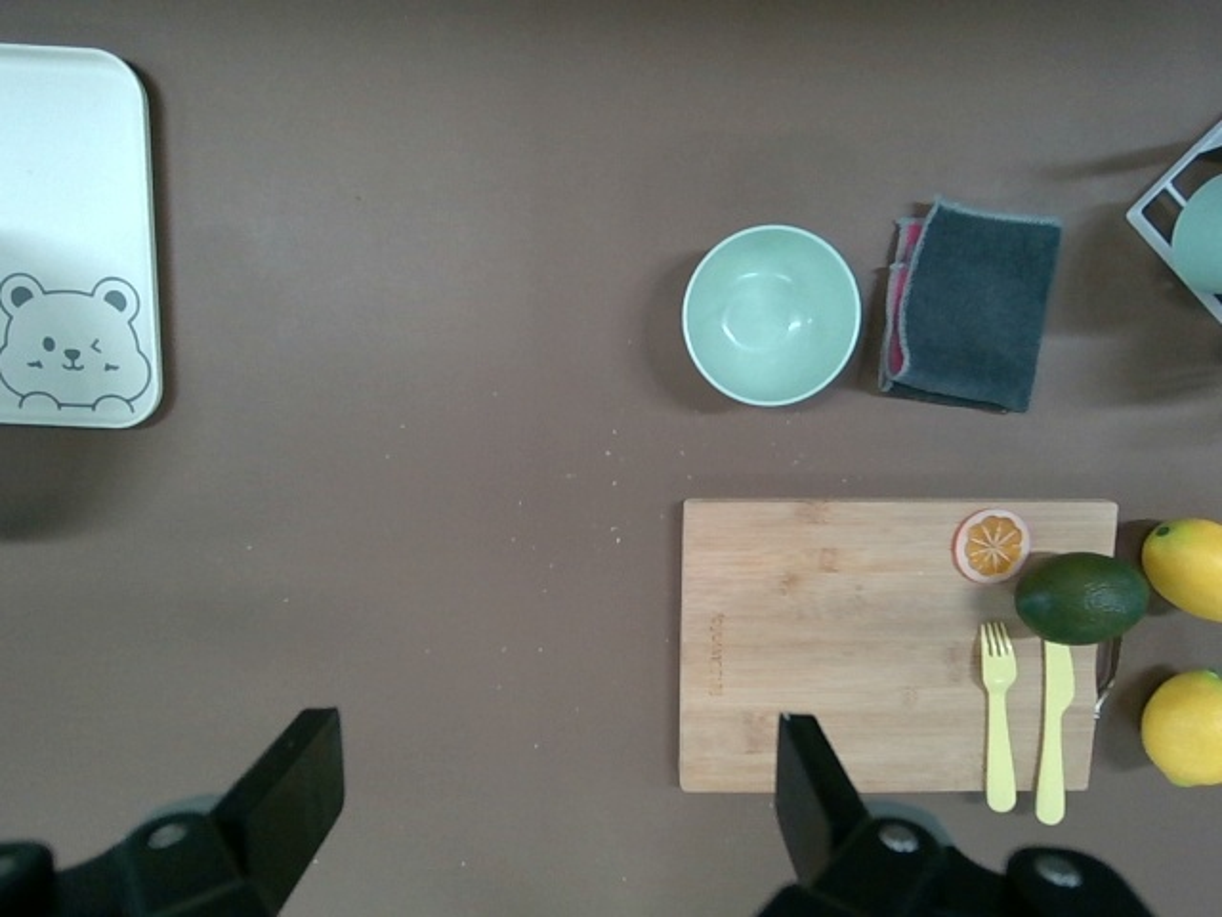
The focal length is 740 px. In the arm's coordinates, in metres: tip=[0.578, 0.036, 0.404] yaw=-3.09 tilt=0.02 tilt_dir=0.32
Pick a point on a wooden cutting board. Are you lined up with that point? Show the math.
Wooden cutting board: pixel (829, 610)
Going straight down, the gripper lands at: (606, 475)
Gap right in the picture ≈ 0.171 m
Gap up in the picture ≈ -0.106 m
Picture right, in the arm's axes = (cos(yaw), sin(yaw)) = (cos(-3.09), sin(-3.09)) = (-0.999, -0.052)
Picture up, in the arm's axes = (-sin(yaw), cos(yaw)) = (0.052, -0.999)
Move = gap right · picture right + gap up · picture up = 0.171 · (-0.999, -0.052) + (-0.106) · (0.052, -0.999) = (-0.176, 0.097) m
Target = tip + move = (0.578, 0.036) + (-0.176, 0.097) = (0.402, 0.133) m
Length of the move = √((-0.176)² + 0.097²) = 0.201 m
Lined up (within 0.02 m)? 0.201 ≥ 0.02, so no
